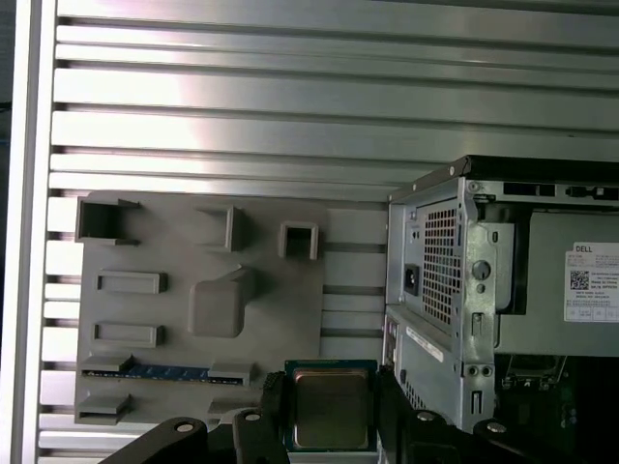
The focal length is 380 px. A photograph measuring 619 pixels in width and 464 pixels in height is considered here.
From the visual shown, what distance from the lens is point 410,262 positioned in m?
0.33

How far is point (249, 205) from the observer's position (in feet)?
1.15

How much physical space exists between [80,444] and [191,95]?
338 millimetres

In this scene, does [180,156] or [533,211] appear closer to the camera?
[533,211]

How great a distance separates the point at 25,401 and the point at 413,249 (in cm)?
37.6

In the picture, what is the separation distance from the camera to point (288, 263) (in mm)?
348

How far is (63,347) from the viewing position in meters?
0.35

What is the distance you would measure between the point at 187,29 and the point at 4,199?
1106mm

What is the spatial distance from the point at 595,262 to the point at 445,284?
3.17 inches

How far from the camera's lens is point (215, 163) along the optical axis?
0.35 m

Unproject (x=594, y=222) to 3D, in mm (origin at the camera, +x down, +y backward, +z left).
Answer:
(-7, -202, -152)

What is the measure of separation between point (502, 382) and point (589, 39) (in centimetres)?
33.6

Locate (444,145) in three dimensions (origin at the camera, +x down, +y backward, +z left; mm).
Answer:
(-86, -359, -127)

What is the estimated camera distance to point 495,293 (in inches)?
7.42

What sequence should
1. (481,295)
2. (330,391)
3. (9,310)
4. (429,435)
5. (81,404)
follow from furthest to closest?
(9,310)
(81,404)
(481,295)
(330,391)
(429,435)

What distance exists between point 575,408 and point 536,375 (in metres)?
0.05

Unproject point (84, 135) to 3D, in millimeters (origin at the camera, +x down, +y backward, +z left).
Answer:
(-93, -350, 208)

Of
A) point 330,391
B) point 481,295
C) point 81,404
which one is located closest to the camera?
point 330,391

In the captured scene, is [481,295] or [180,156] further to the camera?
[180,156]

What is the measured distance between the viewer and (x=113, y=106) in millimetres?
352

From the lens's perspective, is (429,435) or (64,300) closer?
(429,435)

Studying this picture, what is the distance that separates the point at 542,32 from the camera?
36.2 centimetres

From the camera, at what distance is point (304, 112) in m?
0.36
